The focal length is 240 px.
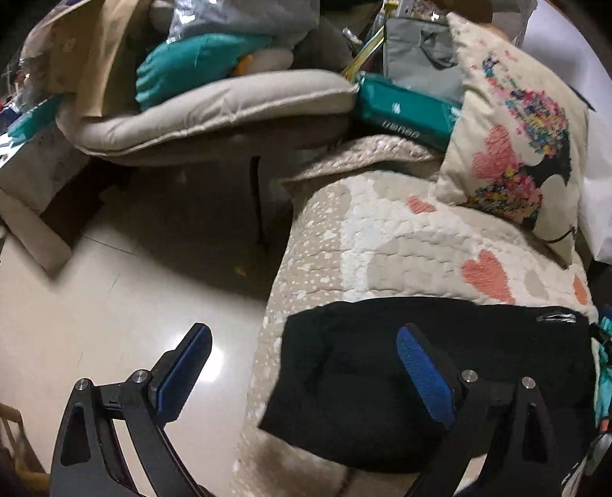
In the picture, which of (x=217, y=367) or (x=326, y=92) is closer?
(x=326, y=92)

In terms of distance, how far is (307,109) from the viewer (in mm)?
267

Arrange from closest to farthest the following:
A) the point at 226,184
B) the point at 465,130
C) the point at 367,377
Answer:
the point at 367,377 < the point at 465,130 < the point at 226,184

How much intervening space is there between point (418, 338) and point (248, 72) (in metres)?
0.422

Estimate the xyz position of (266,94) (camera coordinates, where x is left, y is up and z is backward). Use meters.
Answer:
(0.048, 0.190, -0.245)

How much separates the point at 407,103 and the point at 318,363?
0.390 metres

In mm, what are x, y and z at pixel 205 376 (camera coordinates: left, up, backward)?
(213, -270, -418)

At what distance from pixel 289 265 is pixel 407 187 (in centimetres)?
19.5

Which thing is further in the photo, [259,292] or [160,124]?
[259,292]

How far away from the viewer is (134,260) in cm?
55.9

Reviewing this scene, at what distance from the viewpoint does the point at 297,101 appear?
0.823ft

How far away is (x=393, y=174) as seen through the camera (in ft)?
1.052

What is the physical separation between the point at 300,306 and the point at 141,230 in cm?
67.2

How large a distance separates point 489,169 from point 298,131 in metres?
0.270

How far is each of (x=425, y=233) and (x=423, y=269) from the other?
0.049 meters

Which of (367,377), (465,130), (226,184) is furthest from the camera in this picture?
(226,184)

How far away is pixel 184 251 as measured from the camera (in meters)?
0.605

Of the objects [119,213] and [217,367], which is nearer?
[217,367]

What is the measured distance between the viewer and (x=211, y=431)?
0.344 meters

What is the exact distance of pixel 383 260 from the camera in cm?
22.0

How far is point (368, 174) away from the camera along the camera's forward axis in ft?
1.017

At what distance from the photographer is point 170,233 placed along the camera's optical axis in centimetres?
63.5

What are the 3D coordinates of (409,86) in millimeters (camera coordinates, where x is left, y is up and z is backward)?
(-255, 405, -448)
